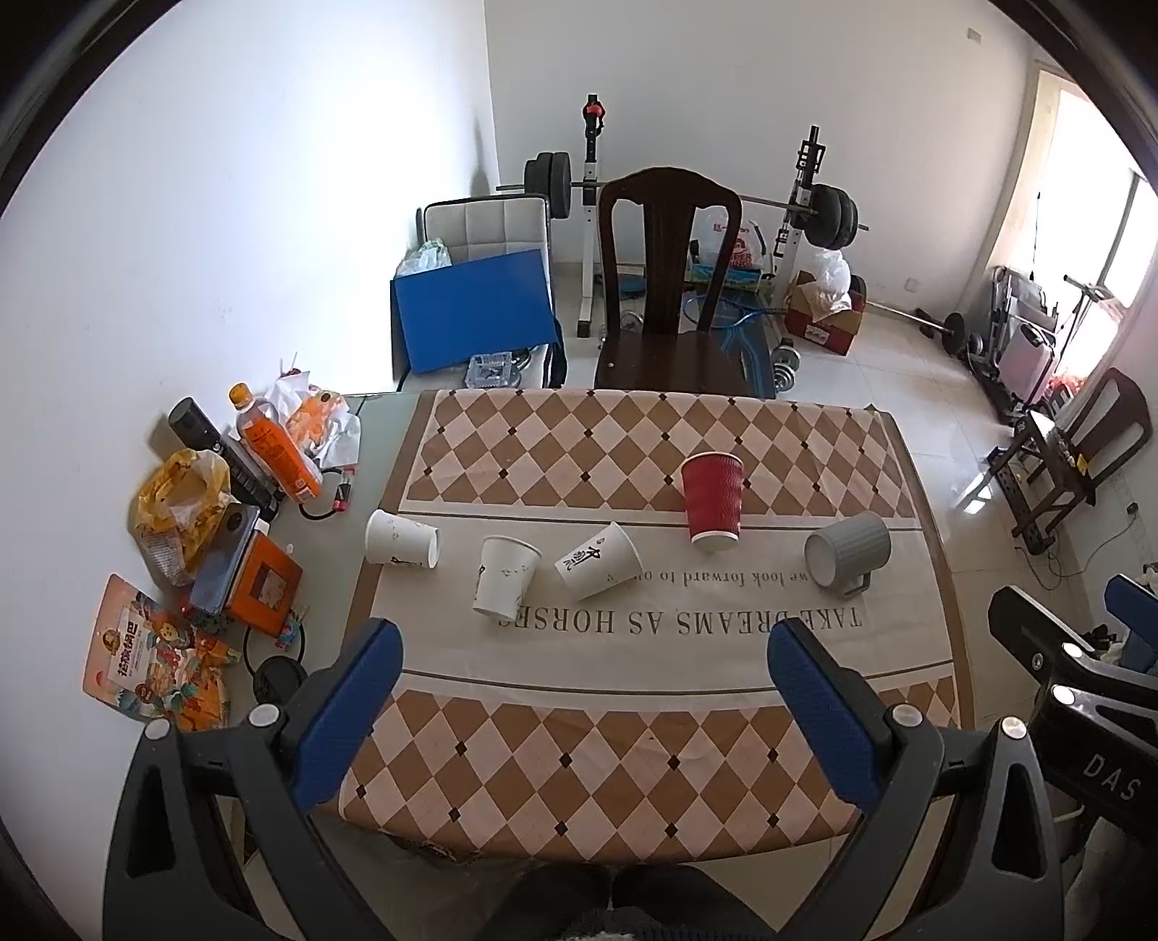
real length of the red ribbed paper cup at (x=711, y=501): 5.0 inches
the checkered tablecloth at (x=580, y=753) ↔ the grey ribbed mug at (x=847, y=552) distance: 16.0 inches
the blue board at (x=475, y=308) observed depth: 46.1 inches
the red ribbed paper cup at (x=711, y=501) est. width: 3.1 inches
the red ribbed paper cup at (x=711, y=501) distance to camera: 21.6 inches
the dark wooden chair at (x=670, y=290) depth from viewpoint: 49.7 inches
